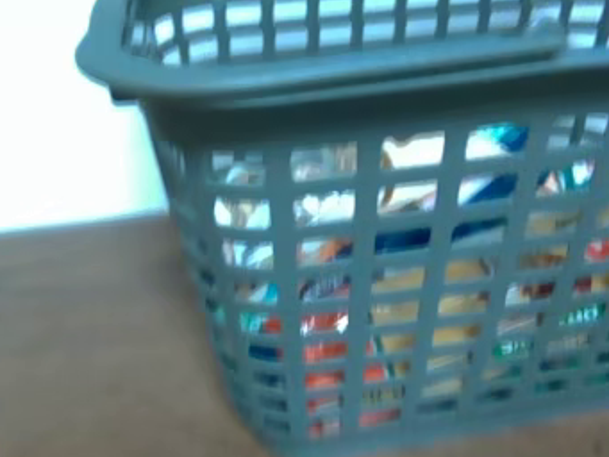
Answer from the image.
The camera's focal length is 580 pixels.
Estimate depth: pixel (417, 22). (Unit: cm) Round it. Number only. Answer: 49
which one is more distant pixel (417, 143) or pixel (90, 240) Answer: pixel (90, 240)
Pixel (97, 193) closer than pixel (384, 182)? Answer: No.
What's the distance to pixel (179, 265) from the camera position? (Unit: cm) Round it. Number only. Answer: 57
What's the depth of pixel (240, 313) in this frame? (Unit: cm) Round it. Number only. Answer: 28
